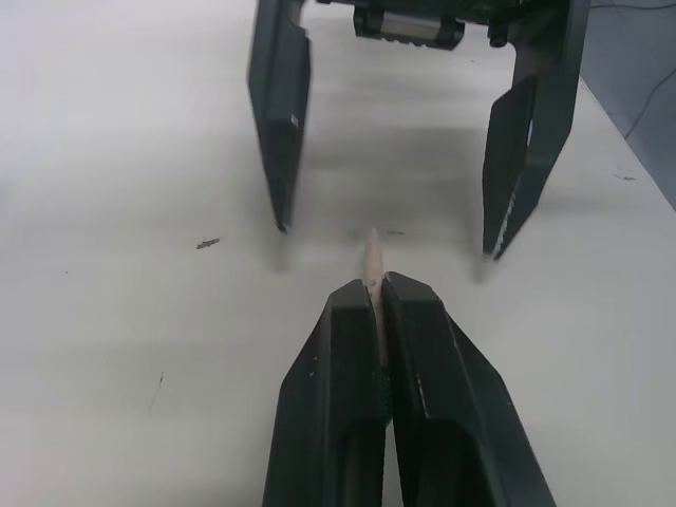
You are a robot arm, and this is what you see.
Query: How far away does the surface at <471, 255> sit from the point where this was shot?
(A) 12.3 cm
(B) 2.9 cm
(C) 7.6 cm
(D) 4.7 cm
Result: A
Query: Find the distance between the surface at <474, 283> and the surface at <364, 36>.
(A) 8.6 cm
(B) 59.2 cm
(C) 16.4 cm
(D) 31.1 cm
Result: A
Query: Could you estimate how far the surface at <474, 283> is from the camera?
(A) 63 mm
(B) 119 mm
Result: B
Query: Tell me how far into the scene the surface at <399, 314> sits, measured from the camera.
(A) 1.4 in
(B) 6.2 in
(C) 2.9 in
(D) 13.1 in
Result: C
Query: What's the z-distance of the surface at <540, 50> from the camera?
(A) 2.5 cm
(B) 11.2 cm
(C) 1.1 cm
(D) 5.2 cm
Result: B
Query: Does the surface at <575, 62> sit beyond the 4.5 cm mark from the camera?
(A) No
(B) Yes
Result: B
